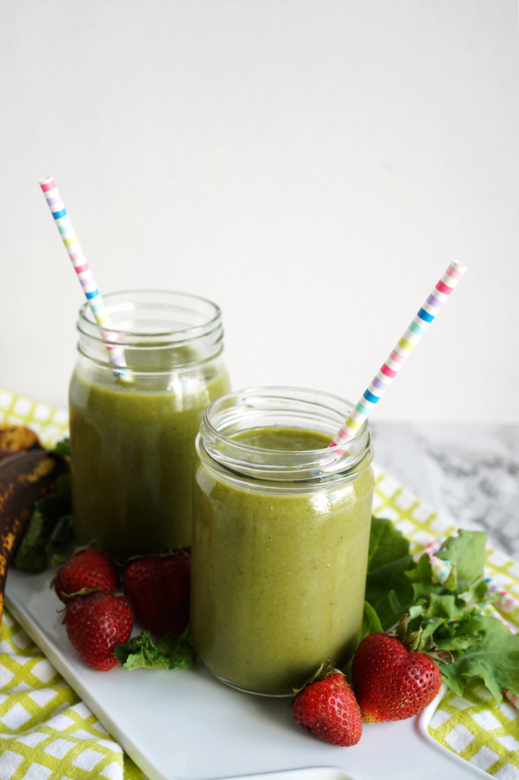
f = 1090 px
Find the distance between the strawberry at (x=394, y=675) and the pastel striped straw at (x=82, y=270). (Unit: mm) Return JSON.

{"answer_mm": 248}

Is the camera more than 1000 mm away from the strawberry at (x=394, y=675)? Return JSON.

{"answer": false}

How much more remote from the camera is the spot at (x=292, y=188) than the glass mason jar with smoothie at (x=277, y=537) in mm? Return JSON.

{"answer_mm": 306}

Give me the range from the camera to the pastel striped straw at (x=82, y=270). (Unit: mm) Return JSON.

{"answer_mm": 545}

